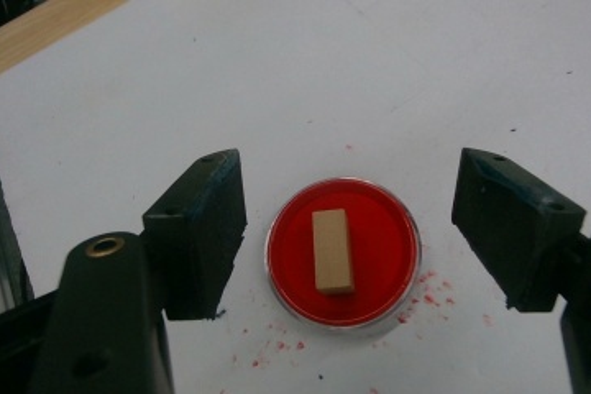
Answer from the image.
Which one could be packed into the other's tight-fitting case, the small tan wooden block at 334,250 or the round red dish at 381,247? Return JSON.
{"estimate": "the small tan wooden block"}
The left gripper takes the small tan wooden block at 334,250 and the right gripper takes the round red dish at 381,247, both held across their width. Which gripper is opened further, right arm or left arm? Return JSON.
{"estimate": "right arm"}
